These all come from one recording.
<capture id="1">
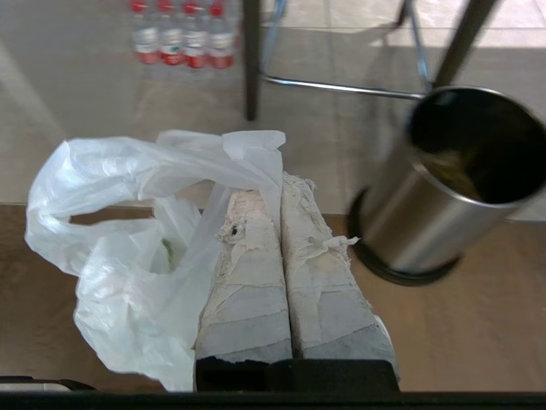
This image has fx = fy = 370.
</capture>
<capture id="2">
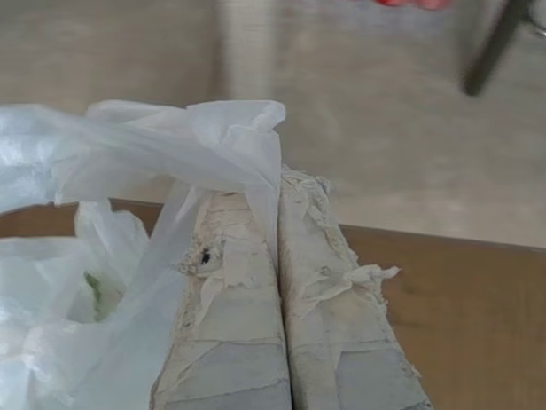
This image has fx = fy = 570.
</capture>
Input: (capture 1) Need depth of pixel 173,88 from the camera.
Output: Maybe 0.949 m.
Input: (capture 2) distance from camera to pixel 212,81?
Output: It's 0.907 m away.
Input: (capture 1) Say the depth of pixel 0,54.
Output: 0.443 m.
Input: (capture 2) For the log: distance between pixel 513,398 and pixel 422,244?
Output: About 0.213 m apart.
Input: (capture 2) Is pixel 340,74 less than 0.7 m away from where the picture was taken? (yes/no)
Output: No
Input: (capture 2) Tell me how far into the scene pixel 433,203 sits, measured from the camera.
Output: 0.812 m, roughly.
